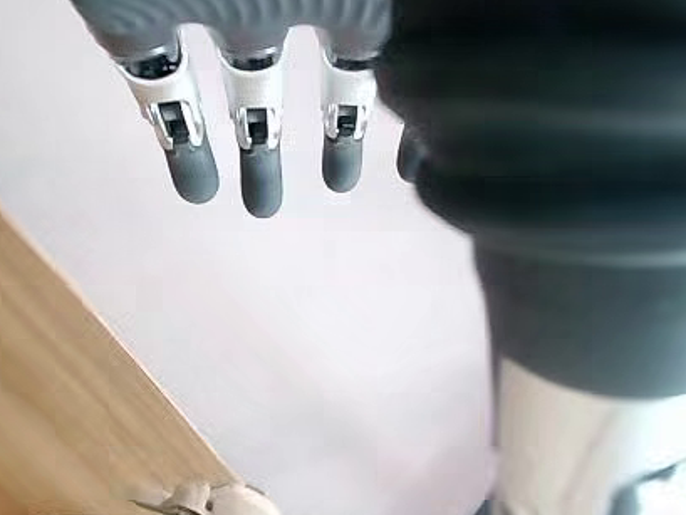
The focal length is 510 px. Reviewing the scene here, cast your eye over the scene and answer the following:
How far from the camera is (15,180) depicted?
0.176 meters

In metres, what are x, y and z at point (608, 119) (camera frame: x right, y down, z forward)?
(0.025, -0.013, 0.051)

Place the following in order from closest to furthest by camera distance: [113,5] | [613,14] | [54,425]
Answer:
[613,14], [113,5], [54,425]

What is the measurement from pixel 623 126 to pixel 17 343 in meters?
0.150

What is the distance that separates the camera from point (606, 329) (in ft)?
0.212

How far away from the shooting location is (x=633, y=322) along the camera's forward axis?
6.2cm

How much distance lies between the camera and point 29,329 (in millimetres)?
137

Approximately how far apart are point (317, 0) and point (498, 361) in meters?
0.058

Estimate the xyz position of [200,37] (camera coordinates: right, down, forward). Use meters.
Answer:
(-0.063, -0.096, 0.218)

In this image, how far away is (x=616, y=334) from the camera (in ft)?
0.210

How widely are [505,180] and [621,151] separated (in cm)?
1.1

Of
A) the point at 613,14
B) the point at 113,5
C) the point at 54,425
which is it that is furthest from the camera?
the point at 54,425

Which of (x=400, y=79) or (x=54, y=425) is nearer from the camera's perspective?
(x=400, y=79)

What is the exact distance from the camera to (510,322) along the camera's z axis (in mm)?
72

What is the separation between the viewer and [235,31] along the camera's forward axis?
7.7 cm

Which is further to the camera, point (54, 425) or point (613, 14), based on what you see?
point (54, 425)

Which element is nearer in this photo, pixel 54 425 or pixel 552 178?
pixel 552 178

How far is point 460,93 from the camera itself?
55mm

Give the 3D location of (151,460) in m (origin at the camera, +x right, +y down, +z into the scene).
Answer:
(-0.061, 0.065, 0.153)

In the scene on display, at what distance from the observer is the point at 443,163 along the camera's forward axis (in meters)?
0.064

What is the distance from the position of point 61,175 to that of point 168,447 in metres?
0.111

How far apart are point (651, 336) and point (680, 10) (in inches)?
1.34

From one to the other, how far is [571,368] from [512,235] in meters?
0.021
